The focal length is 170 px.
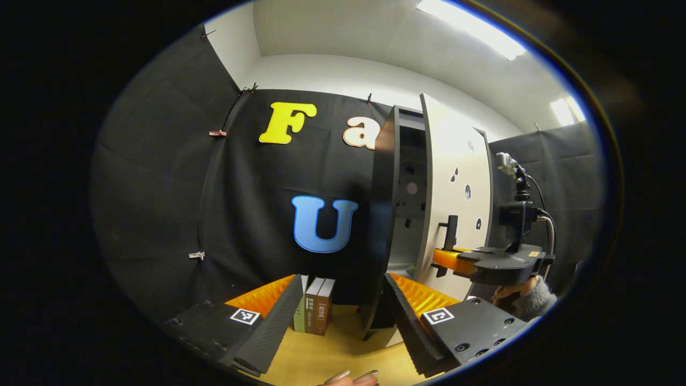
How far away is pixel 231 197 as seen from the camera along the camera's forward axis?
0.74m

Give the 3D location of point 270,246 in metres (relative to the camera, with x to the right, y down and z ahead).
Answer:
(-0.359, 0.295, 0.775)

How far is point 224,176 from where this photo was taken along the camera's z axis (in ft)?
2.42

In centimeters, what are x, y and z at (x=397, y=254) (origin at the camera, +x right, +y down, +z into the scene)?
(26.2, 32.5, 74.1)

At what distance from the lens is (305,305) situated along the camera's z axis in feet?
1.49

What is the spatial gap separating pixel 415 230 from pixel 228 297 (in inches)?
44.06

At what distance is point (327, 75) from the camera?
102.8 cm

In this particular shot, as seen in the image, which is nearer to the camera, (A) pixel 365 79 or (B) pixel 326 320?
(B) pixel 326 320

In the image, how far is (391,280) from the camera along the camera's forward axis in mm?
127

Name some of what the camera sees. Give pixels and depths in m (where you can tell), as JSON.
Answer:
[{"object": "cabinet", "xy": [385, 214], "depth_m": 0.485}, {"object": "handle", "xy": [451, 228]}, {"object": "wooden table", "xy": [321, 353]}]

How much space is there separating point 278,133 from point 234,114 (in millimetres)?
351

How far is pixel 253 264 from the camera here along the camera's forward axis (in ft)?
2.43

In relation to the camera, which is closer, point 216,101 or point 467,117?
point 216,101

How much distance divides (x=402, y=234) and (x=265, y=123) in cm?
99.5

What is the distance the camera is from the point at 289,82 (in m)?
0.95

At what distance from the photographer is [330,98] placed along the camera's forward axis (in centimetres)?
96.9

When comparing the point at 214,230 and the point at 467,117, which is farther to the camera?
the point at 467,117

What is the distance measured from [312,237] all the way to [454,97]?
1.86m
